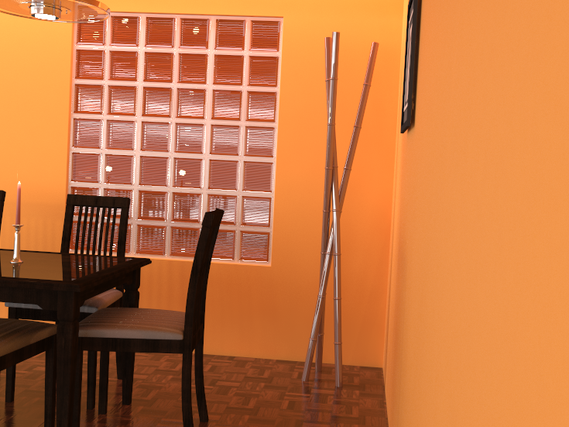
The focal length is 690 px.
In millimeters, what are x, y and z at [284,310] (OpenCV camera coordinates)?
(1, 487, 3468)

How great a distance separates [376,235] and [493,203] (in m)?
2.64

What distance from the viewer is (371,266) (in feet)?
11.2

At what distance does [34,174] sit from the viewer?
3.58 meters

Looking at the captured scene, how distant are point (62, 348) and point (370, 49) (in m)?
2.05

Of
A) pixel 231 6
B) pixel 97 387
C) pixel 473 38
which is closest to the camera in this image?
pixel 473 38

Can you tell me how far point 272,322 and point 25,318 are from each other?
124 centimetres

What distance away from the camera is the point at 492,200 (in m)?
0.78

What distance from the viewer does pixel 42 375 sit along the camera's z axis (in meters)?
3.05

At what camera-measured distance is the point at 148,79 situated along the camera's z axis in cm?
350

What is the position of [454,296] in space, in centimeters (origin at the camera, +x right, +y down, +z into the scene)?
(26, 13, 104)

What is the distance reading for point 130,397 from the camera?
273 centimetres

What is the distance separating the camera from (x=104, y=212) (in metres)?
3.04

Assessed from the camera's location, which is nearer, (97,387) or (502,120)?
(502,120)

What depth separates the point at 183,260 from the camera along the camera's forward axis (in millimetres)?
3516

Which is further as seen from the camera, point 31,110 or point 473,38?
point 31,110

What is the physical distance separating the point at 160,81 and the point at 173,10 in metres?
0.36

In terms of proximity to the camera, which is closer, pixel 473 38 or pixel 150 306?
pixel 473 38

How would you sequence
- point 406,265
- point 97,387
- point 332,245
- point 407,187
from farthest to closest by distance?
point 332,245
point 97,387
point 407,187
point 406,265

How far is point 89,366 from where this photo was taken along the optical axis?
2650 millimetres

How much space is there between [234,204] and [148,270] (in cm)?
56

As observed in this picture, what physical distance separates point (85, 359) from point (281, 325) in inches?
37.8

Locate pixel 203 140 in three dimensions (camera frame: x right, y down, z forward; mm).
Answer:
(-407, -369, 3480)
